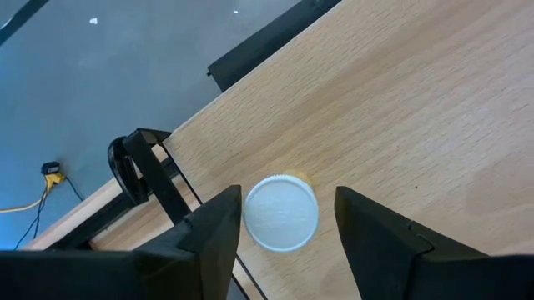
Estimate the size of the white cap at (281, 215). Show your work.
True size ≈ 2.4 cm
Endpoints: (281, 174), (281, 252)
Size in pixels = 252 − 174 = 78 px
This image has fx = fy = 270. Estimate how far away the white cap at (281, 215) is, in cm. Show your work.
Distance from the camera = focal length × true size / size in pixels = 270 × 2.4 / 78 = 8.3 cm
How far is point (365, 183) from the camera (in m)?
0.146
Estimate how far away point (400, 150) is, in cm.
14.2
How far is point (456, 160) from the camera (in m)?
0.138
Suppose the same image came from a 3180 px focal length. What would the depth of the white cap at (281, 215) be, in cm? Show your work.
Distance from the camera = focal length × true size / size in pixels = 3180 × 2.4 / 78 = 97.8 cm
